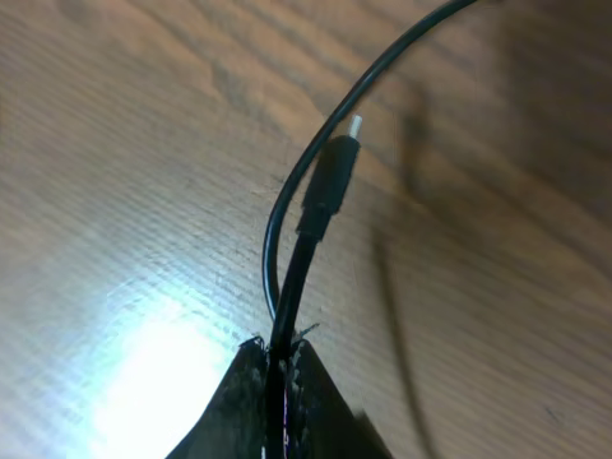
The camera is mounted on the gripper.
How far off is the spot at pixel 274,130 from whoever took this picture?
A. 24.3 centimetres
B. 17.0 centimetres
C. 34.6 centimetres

B

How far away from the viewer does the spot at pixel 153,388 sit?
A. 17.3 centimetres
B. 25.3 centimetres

A

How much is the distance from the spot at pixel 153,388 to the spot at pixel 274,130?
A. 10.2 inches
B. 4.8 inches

B

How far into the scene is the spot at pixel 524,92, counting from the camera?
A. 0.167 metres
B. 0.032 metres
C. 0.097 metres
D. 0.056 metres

A

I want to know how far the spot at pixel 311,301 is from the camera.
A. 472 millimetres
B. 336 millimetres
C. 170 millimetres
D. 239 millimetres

C

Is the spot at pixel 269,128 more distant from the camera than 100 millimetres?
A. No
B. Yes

B

